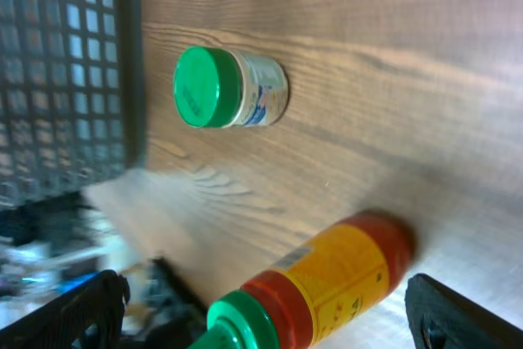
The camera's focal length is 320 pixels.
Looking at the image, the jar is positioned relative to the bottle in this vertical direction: up.
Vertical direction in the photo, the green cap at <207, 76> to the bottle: down.
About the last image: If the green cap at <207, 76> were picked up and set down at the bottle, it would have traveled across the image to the right.
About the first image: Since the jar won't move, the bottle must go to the left in the image to meet it.
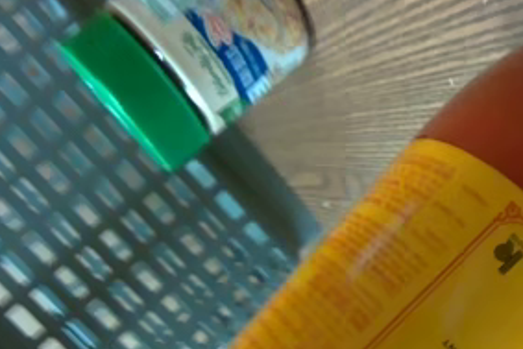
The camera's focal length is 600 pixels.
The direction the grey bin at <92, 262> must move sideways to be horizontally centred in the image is right.
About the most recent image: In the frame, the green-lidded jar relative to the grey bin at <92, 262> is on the right.
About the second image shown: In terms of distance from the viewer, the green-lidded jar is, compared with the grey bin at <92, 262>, closer.
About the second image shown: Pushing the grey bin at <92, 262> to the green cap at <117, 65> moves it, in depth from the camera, closer
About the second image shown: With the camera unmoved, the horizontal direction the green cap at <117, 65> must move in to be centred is right.
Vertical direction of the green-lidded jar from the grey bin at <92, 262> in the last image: up
